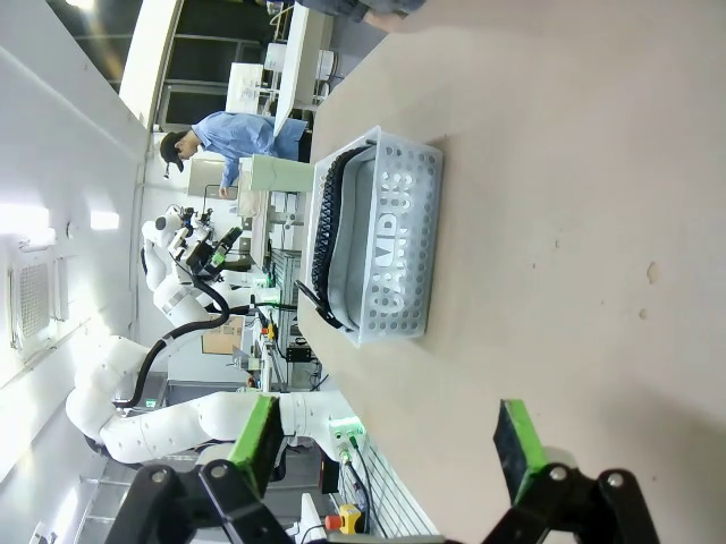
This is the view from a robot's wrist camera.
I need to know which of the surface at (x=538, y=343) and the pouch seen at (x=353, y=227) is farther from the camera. The pouch seen at (x=353, y=227) lies farther out.
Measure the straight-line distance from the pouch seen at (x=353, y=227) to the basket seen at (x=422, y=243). approx 7.1 cm
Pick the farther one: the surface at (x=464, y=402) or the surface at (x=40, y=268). The surface at (x=40, y=268) lies farther out.
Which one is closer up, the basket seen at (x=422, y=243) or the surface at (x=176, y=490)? Looks like the surface at (x=176, y=490).
